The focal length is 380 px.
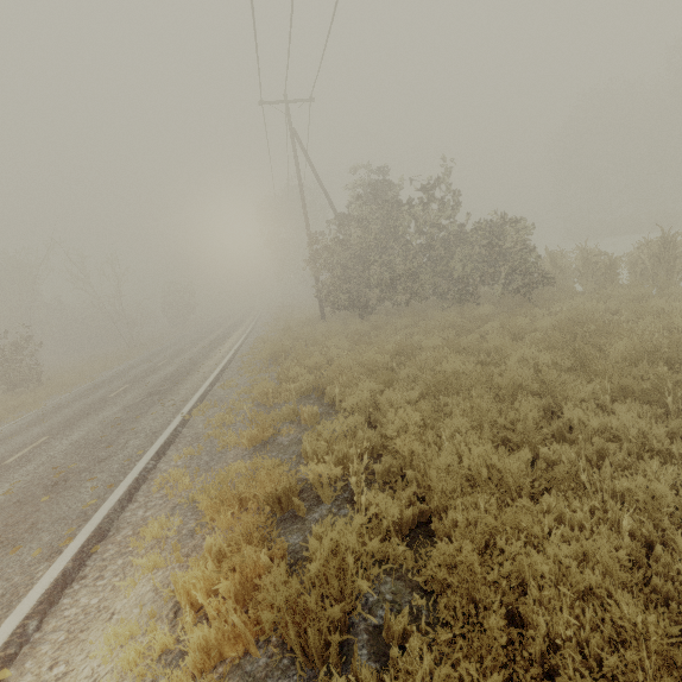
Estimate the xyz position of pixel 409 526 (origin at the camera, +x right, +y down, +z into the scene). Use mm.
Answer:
(722, 1968, 4096)

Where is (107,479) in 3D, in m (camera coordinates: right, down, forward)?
(-3.99, 2.36, 6.47)

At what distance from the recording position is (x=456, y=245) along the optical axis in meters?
15.5

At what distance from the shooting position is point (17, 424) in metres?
12.5

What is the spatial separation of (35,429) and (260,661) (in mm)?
11468

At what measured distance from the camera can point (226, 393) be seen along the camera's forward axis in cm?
1106

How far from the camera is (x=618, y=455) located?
434cm

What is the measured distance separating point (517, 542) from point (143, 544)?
416 cm

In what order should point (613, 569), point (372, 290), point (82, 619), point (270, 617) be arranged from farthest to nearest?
point (372, 290), point (82, 619), point (613, 569), point (270, 617)

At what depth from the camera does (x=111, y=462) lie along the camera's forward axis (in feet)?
23.5

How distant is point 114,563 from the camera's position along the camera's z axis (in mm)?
4468

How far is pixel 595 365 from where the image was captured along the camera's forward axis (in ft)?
19.2

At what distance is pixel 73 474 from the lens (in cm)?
691

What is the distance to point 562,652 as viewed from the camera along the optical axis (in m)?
2.46

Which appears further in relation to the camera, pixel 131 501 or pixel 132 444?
pixel 132 444

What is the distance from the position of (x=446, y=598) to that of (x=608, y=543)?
1.50 metres

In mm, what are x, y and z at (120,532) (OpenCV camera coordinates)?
(-2928, 2541, 5051)

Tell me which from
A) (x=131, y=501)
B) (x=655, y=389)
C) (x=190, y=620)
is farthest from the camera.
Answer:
(x=131, y=501)

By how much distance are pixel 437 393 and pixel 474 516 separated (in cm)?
332

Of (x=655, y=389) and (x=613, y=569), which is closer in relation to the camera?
(x=613, y=569)

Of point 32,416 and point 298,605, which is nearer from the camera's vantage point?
point 298,605

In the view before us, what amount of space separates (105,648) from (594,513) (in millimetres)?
4636
